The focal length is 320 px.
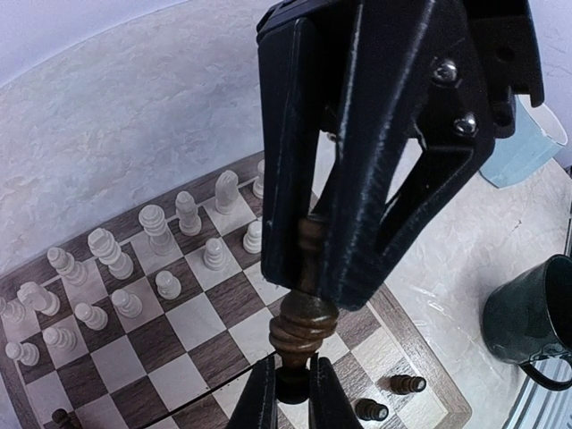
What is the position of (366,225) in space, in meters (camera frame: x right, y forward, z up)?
(0.016, 0.063, -0.002)

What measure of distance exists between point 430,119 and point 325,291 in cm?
5.6

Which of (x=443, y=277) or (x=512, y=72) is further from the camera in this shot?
(x=443, y=277)

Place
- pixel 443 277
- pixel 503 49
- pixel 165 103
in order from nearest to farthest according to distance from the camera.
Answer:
pixel 503 49
pixel 443 277
pixel 165 103

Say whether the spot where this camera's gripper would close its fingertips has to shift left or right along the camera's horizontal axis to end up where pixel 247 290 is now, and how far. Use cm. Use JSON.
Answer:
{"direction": "left", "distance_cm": 2.8}

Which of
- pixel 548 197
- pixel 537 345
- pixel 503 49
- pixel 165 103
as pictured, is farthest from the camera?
pixel 548 197

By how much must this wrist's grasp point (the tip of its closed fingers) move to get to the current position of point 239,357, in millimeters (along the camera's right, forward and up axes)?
(-32, 92, -40)

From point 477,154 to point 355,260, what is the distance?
0.177ft

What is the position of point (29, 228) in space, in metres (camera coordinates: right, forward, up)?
(-0.232, 0.219, -0.012)

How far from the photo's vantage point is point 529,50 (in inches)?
2.52

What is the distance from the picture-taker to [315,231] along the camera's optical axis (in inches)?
3.17

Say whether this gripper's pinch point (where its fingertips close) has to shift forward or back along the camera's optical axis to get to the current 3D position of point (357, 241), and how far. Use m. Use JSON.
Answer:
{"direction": "back", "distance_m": 0.031}

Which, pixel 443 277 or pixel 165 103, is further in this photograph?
pixel 165 103

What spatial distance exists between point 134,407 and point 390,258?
0.602ft

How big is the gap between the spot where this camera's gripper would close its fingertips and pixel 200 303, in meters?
0.120

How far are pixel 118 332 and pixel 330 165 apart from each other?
0.779 ft

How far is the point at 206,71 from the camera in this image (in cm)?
35.0

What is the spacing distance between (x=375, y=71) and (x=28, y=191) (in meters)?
0.321

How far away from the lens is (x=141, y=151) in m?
0.278

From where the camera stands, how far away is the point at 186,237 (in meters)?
0.219

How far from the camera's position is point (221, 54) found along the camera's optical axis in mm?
372

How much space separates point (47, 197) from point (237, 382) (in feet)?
0.769

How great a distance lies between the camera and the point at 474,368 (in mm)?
229

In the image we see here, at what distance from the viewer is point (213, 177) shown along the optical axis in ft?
0.814

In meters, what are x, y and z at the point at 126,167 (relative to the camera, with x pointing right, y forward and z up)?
(-0.149, 0.267, 0.044)

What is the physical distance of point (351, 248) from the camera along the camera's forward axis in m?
0.063

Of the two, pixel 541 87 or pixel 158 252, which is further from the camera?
pixel 158 252
